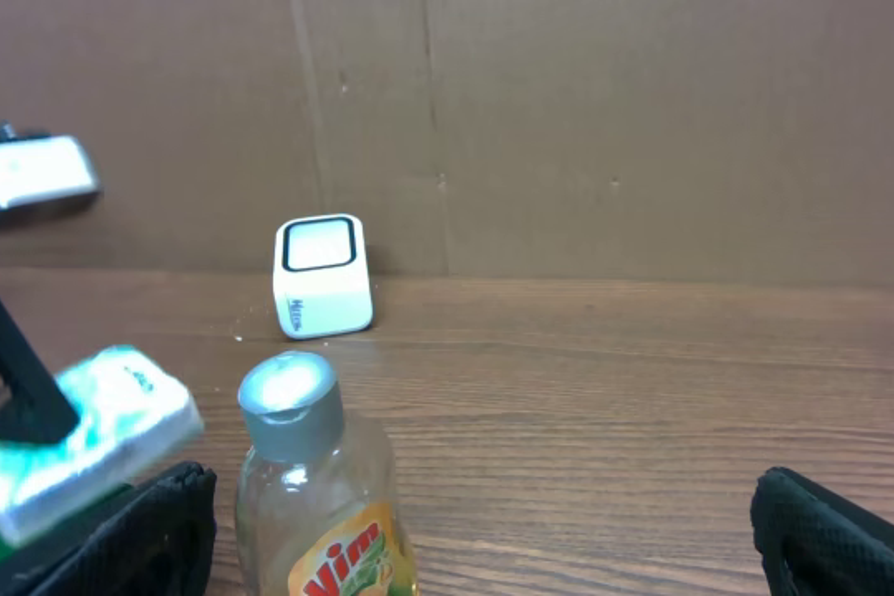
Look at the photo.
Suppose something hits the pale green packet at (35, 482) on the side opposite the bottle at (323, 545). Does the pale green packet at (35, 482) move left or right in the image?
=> right
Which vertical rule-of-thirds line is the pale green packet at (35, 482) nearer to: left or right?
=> left
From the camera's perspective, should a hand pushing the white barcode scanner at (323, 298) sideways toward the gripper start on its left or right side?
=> left
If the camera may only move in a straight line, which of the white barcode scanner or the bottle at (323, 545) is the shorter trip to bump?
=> the bottle
